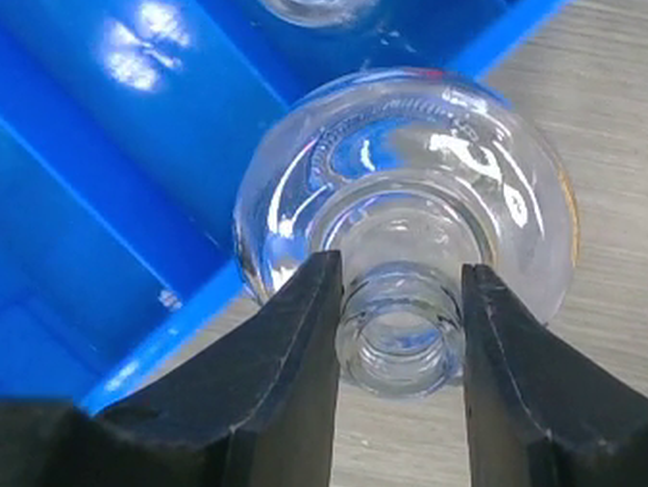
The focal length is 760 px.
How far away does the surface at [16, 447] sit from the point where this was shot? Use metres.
0.036 metres
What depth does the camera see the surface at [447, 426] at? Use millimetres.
369 millimetres
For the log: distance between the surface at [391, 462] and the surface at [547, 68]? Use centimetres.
20.5 centimetres
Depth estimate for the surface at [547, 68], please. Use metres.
0.314 metres
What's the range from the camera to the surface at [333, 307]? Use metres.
0.126 metres
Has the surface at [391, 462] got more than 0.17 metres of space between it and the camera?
yes
